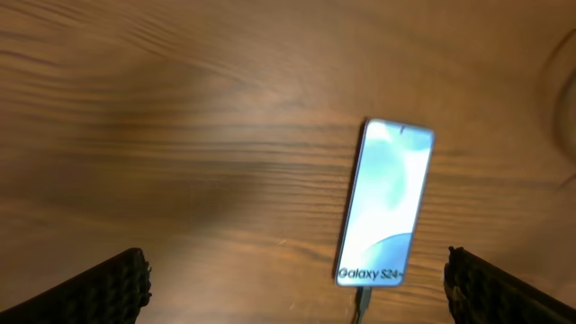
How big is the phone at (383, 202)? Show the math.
Physical size: about 15.6 cm
Opposite edges: (366, 285), (401, 124)
Size in pixels = sqrt((401 - 366)^2 + (285 - 124)^2) = 165 px
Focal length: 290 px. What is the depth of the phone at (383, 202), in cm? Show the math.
Depth = focal length * physical size / size in pixels = 290 * 15.6 / 165 = 27.4 cm
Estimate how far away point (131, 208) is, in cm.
21.9
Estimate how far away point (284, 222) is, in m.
0.256
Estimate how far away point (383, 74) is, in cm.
26.1
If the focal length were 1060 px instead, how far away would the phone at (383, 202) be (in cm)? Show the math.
Depth = focal length * physical size / size in pixels = 1060 * 15.6 / 165 = 100.2 cm
